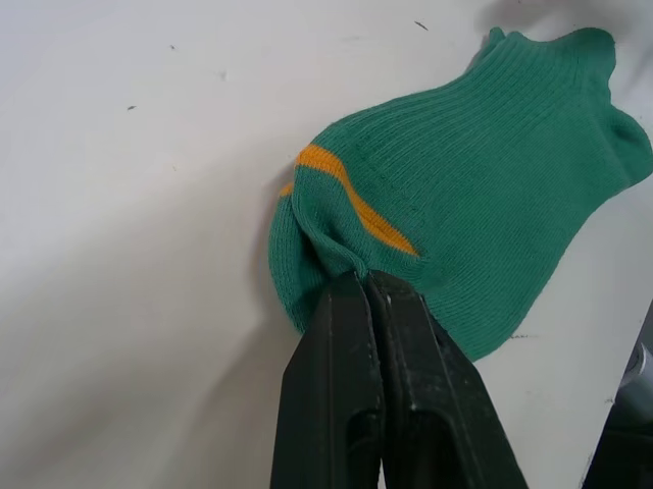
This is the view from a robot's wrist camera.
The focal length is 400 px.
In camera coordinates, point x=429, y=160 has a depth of 12.6 centimetres.
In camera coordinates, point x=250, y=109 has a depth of 12.9 centimetres.
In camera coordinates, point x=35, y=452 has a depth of 7.6 centimetres.
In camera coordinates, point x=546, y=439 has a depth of 12.0 centimetres.
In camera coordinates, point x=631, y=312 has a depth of 16.1 centimetres.
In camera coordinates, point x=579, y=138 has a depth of 16.5 centimetres.
